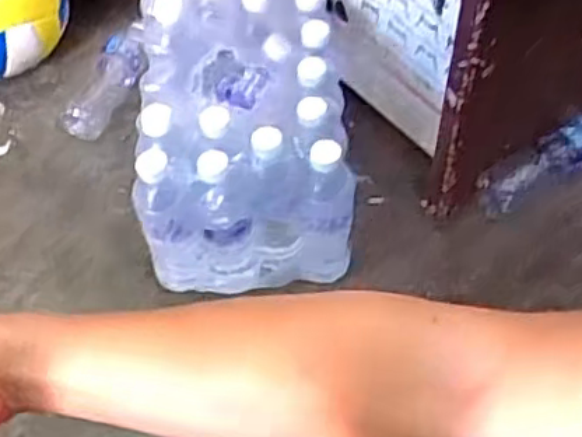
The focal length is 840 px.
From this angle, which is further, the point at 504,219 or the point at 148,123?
the point at 504,219

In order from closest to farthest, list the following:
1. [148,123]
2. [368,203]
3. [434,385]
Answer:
1. [434,385]
2. [148,123]
3. [368,203]

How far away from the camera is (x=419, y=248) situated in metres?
1.066

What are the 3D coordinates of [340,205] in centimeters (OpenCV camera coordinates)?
(5.4, -1.4, 91.5)

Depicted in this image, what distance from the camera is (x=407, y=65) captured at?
1.040 metres

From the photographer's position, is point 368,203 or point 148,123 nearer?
point 148,123

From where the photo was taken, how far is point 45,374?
0.456 meters

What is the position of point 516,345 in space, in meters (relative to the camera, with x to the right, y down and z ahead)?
(0.101, 0.057, 0.373)

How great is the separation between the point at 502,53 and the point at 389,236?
29.8 cm

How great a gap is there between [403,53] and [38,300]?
21.53 inches

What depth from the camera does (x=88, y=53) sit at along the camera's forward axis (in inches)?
51.48

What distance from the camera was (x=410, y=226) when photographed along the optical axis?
1.093 meters

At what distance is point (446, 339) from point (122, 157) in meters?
0.828

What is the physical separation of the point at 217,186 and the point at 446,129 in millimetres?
262

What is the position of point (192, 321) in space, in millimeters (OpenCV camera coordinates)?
(-53, 55, 443)

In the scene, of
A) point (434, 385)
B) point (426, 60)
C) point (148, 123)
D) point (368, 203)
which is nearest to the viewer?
point (434, 385)

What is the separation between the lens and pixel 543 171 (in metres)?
1.065

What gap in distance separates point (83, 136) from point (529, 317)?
0.884m

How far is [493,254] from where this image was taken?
3.445ft

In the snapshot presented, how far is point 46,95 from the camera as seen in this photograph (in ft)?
4.058

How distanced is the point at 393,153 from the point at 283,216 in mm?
295

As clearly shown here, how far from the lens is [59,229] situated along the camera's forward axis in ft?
3.551

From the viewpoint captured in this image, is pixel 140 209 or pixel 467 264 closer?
pixel 140 209
